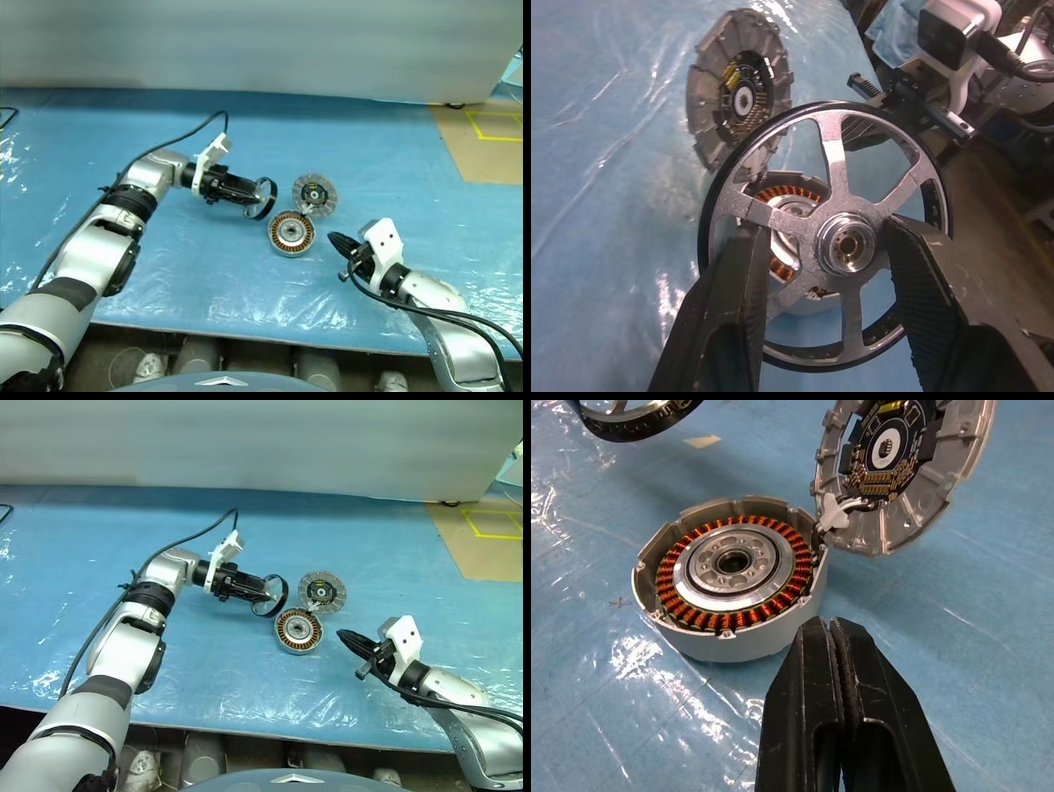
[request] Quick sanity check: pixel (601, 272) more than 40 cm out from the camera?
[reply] no
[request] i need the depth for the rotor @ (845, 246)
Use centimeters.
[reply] approximately 9.7 cm
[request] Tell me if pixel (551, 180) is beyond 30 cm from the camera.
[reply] no
